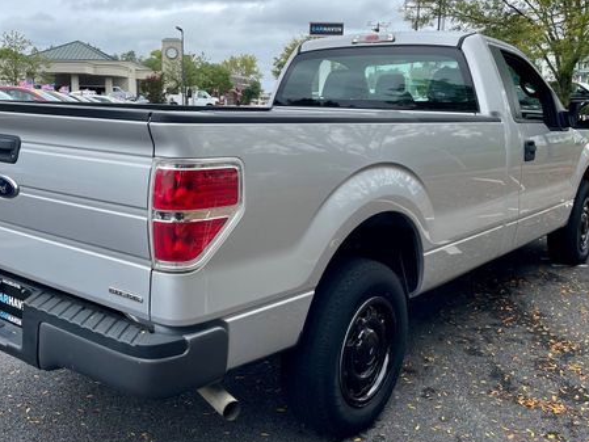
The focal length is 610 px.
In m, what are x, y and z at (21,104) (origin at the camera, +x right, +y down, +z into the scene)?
(-1.11, -0.47, 2.42)

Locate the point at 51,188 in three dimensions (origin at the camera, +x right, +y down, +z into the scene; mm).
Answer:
(-904, -122, 2236)

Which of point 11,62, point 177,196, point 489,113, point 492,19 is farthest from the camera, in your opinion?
point 11,62

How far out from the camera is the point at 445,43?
13.3 ft

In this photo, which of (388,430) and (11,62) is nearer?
(388,430)

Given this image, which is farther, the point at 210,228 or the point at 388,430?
the point at 388,430

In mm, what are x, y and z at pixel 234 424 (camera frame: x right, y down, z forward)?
(-289, 963, 2958)

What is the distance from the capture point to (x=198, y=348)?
6.69 ft

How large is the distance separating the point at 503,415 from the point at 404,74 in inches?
87.7

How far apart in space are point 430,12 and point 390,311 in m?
25.0

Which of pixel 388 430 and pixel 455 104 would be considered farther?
pixel 455 104

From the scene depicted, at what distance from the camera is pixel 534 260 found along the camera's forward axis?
6027 millimetres

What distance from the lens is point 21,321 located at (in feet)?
8.00

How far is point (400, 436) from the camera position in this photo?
9.56ft

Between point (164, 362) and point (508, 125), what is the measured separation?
9.44 feet

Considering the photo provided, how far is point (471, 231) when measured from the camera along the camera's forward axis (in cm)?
368

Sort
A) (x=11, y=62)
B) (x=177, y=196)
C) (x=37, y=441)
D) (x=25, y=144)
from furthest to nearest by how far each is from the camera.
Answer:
(x=11, y=62)
(x=37, y=441)
(x=25, y=144)
(x=177, y=196)

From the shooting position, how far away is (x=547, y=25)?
2184cm

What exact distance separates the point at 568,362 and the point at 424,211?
4.72 ft

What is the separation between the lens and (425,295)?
4.95m

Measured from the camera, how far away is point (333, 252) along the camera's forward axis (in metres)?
2.55

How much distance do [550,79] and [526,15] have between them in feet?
21.3

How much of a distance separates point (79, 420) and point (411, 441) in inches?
61.4
